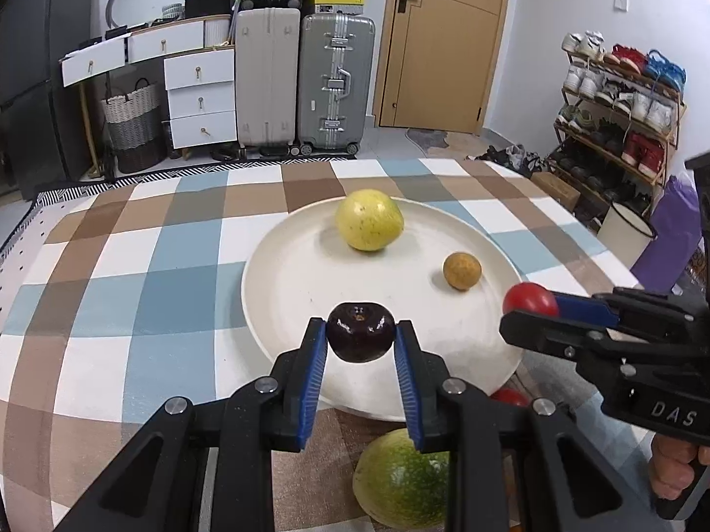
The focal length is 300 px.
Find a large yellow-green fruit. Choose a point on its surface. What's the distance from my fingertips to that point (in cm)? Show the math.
Where the fingertips would meet: pixel (359, 328), depth: about 13.1 cm
Large yellow-green fruit: pixel (369, 220), depth: about 21.8 cm
Forward = object depth - fingertip depth = 21.8 - 13.1 = 8.7 cm
Right of the fingertips: about 0.7 cm
Down from the fingertips: about -5.6 cm
Straight-line distance = sqrt(forward^2 + right^2 + down^2) = sqrt(8.7^2 + 0.7^2 + (-5.6)^2) = 10.4 cm
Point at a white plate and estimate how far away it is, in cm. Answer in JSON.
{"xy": [301, 271], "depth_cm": 22.1}
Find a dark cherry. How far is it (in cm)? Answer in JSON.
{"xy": [361, 331], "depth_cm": 11.2}
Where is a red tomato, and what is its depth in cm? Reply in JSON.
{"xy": [530, 297], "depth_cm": 13.3}
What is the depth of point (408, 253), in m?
0.251
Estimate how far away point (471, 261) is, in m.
0.212
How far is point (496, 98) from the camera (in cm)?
198.2
